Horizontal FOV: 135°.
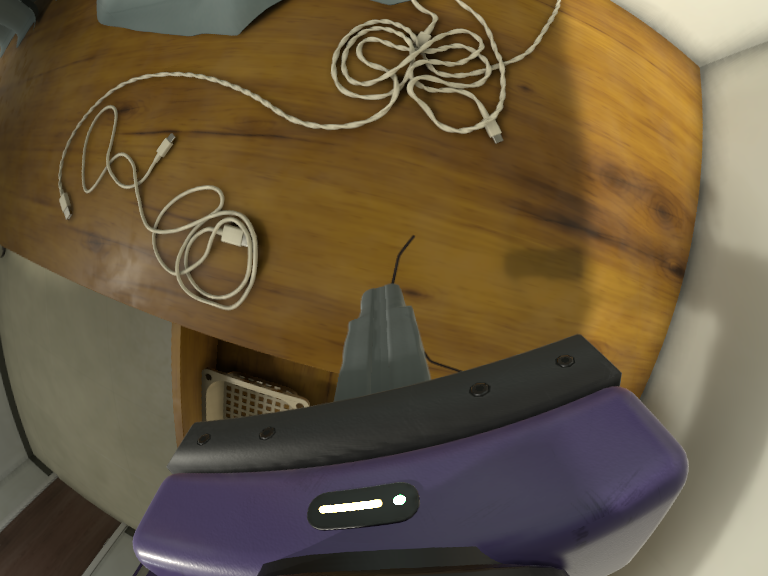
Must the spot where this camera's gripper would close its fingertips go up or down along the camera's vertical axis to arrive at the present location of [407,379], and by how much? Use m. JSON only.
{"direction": "down", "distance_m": 0.017}

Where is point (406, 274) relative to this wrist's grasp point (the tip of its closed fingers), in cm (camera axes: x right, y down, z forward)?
(1.8, -2.2, 9.2)

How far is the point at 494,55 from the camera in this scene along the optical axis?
0.776 feet

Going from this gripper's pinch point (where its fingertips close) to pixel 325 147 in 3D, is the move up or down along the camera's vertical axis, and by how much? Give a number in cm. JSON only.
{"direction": "up", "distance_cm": 13.0}

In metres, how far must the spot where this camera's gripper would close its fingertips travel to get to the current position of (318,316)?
0.117

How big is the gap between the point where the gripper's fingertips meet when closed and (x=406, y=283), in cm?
9.6

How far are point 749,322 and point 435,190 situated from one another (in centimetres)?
34.9

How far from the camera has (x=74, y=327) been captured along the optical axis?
1108 mm

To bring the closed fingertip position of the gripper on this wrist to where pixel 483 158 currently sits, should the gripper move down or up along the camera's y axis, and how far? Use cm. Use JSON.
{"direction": "up", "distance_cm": 12.2}

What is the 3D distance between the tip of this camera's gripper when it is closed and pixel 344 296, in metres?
0.103

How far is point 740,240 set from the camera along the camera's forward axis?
0.629 feet

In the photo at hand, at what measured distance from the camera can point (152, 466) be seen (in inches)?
49.43

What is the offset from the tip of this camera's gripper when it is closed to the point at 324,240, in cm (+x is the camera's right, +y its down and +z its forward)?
(-5.2, -5.1, 8.7)

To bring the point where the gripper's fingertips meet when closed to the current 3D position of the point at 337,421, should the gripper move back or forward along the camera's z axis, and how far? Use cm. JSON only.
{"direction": "back", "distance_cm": 11.7}

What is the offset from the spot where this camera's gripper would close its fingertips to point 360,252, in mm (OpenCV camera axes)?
(-21, -40, 89)

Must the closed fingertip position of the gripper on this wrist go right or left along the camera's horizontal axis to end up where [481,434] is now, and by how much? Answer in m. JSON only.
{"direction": "right", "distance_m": 0.017}

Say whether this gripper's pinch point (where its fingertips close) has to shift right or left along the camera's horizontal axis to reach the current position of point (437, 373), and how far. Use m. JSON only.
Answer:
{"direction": "right", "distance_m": 0.049}

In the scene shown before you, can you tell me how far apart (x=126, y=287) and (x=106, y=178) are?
0.129m

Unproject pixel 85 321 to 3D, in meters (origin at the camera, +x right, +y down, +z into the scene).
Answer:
(-1.449, 0.163, 1.100)

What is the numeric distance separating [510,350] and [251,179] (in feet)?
0.942
